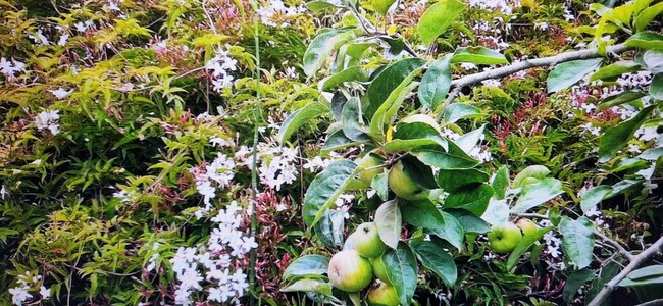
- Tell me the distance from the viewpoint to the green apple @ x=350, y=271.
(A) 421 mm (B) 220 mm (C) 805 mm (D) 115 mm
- C
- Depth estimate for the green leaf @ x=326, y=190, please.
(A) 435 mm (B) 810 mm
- B
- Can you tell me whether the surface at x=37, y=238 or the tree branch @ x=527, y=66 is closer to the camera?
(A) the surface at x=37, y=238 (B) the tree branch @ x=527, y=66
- B
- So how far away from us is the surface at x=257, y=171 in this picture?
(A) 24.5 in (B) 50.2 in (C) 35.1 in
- B
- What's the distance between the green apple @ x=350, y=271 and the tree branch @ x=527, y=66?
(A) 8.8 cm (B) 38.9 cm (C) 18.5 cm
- B
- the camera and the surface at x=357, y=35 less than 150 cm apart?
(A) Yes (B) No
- A
